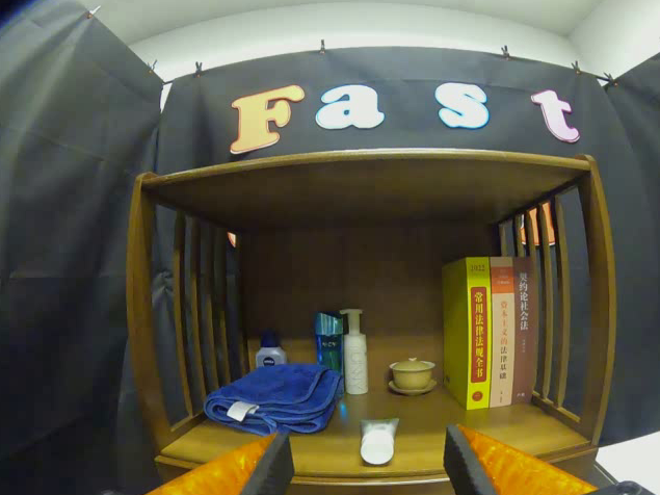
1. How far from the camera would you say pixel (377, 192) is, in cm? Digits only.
48.6
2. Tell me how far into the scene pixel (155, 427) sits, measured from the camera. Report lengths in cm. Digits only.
34.6
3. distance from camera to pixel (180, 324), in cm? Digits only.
46.7
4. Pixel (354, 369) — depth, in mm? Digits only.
646
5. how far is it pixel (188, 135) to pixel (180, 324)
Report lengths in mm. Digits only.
790
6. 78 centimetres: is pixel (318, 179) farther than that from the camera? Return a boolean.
False
